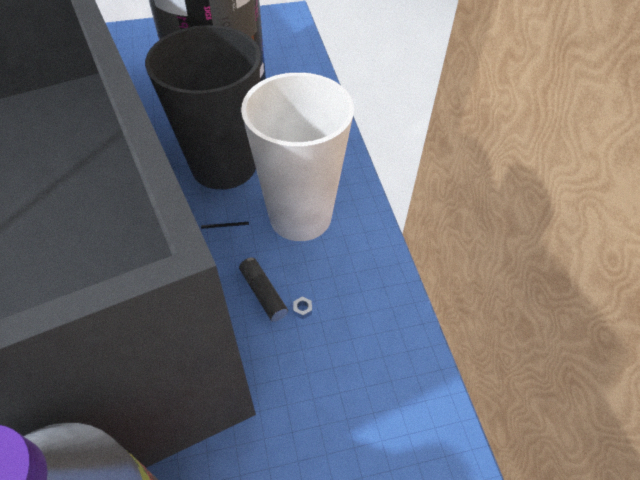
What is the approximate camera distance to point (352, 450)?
0.311m

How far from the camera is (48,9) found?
1.499ft

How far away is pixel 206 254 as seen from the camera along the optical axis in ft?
0.619

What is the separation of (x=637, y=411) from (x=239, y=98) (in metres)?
0.457

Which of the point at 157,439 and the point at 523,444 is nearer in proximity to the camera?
the point at 157,439

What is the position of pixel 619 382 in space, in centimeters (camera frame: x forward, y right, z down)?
(50.0, 29.2, 13.9)

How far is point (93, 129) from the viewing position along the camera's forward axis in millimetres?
472

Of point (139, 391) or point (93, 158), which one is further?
point (93, 158)

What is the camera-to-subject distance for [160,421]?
0.867ft

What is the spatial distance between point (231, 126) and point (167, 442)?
216mm

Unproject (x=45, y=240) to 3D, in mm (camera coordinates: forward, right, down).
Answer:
(397, -212, 0)

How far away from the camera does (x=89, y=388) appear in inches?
8.22

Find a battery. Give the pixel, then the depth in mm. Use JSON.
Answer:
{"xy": [263, 289], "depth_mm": 361}

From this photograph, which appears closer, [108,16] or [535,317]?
[535,317]

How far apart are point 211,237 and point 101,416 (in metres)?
0.192

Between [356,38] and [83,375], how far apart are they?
1939 mm

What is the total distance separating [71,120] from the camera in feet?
1.570

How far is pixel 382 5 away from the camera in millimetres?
2085
